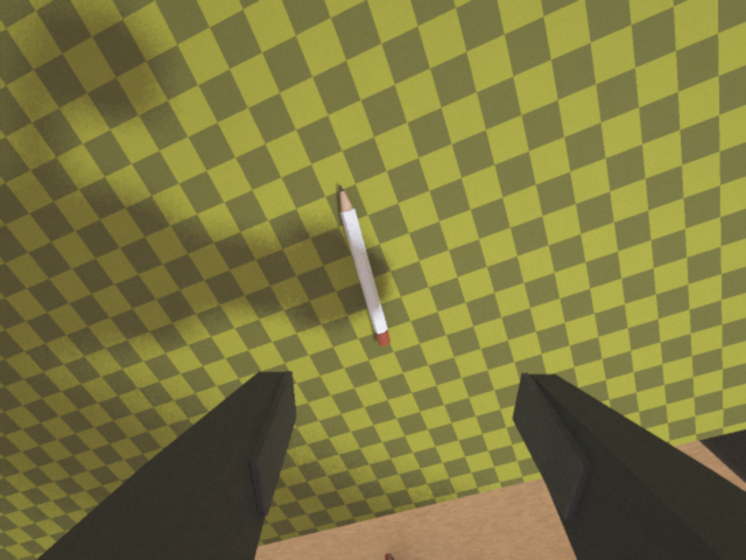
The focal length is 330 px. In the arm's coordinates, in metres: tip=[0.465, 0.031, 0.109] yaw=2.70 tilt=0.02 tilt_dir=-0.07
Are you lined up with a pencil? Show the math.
Pencil: at (364, 268)
Spot straight below the gripper: (393, 281)
Error right in the image ≈ -0.017 m
Error up in the image ≈ 0.010 m
Image right, in the arm's axes = (cos(yaw), sin(yaw)) = (cos(2.70), sin(2.70)) = (-0.904, 0.427)
Image up, in the arm's axes = (-sin(yaw), cos(yaw)) = (-0.427, -0.904)
Move = error right * image right + error up * image up = -0.017 * (-0.904, 0.427) + 0.010 * (-0.427, -0.904) = (0.011, -0.016) m
New position = tip + move = (0.465, 0.031) + (0.011, -0.016) = (0.476, 0.015) m
Distance to move = sqrt(0.011^2 + (-0.016)^2) = 0.019 m
Lined up (within 0.02 m)? 0.019 < 0.02, so yes
